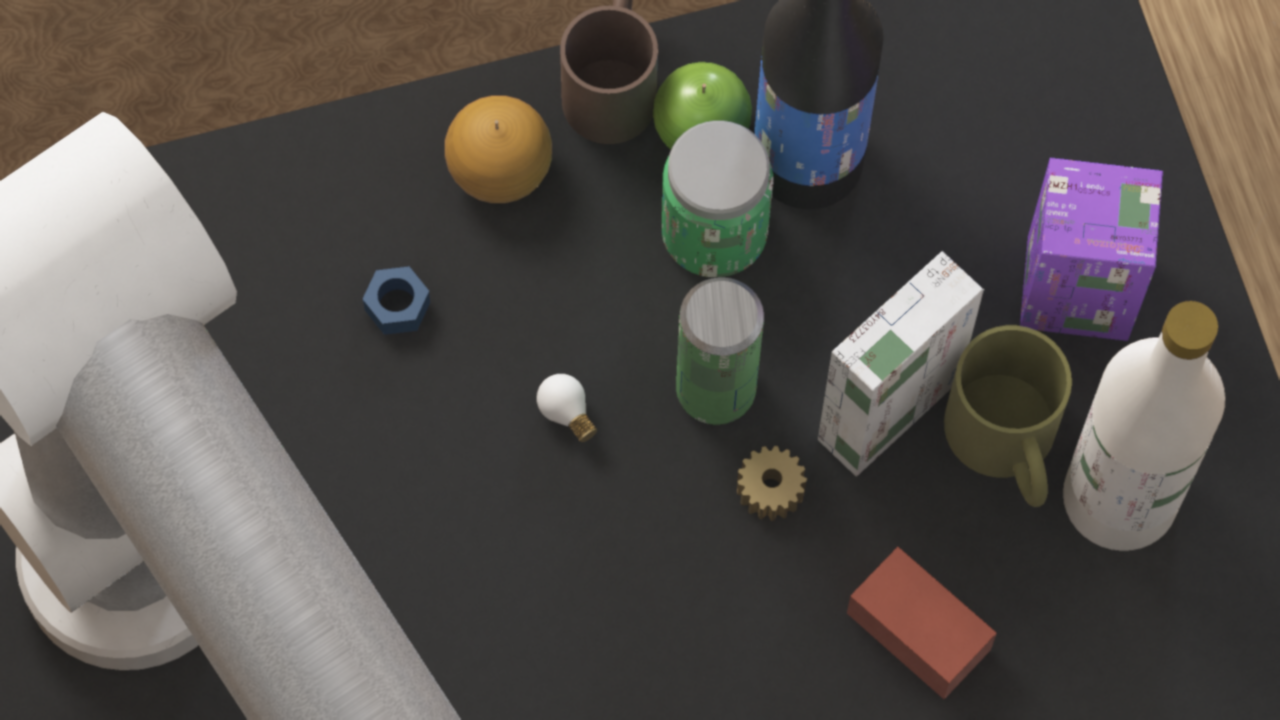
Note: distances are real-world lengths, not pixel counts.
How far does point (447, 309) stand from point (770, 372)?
22.1 centimetres

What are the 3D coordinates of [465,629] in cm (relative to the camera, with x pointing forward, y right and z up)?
(225.6, -11.3, -17.5)

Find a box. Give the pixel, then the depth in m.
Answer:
(1091, 249), 2.217 m

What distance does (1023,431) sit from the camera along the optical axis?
2218 mm

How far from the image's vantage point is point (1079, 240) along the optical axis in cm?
221.9

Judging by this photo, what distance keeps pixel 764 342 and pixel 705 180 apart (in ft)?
0.444

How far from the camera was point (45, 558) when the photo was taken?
205.7cm

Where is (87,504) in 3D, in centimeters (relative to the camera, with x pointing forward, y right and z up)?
(196.0, -31.2, -8.1)

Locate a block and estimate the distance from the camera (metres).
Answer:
[921, 622], 2.220 metres

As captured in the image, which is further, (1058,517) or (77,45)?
(77,45)

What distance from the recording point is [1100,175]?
2.236 m

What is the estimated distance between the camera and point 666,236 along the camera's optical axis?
7.649 feet

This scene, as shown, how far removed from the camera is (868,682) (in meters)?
2.245

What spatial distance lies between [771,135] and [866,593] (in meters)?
0.309

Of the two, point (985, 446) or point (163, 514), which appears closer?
point (163, 514)

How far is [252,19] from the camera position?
295.2cm

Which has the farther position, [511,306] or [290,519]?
[511,306]

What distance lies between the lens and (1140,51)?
2412 mm

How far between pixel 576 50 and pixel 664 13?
801mm
